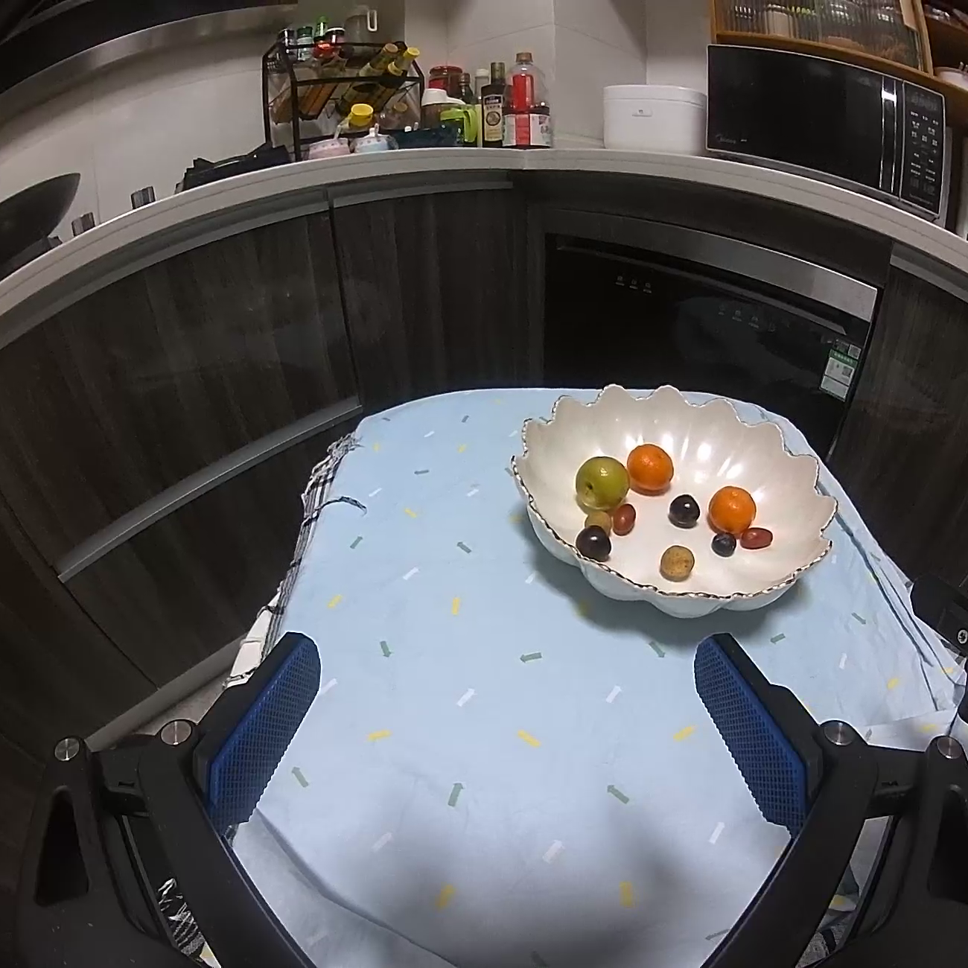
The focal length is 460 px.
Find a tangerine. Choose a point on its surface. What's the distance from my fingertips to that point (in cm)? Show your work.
Where the fingertips would meet: at (503, 624), depth ≈ 13.1 cm
Tangerine: at (650, 467), depth ≈ 40.7 cm
Forward = object depth − fingertip depth = 40.7 − 13.1 = 27.6 cm
Right of the fingertips ≈ 13.5 cm
Down from the fingertips ≈ -7.0 cm
Total distance = √(forward² + right² + down²) = √(27.6² + 13.5² + (-7.0)²) = 31.5 cm
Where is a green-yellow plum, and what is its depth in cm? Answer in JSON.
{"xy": [602, 482], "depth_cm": 38.2}
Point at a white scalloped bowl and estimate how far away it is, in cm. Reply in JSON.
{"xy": [758, 477], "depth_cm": 40.5}
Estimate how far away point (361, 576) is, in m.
0.36
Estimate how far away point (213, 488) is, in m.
0.59
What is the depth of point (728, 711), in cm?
8.8
